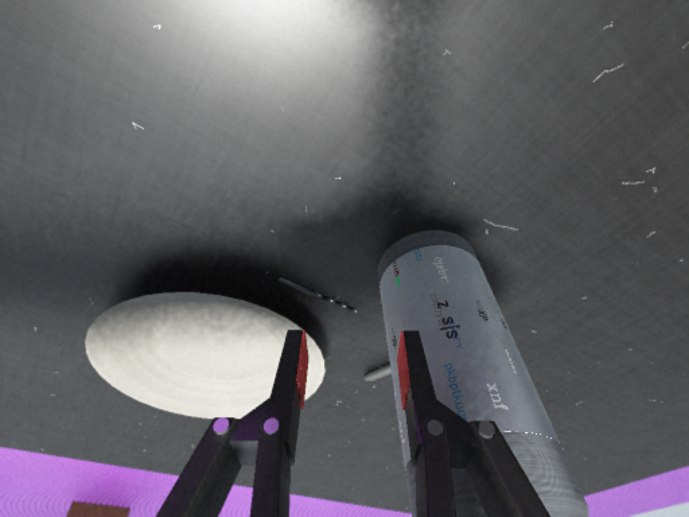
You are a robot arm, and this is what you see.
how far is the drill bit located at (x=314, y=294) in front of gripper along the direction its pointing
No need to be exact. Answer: 95 millimeters.
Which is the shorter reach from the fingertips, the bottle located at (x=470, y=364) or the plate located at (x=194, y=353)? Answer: The bottle.
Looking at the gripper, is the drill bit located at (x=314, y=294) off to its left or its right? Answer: Left.
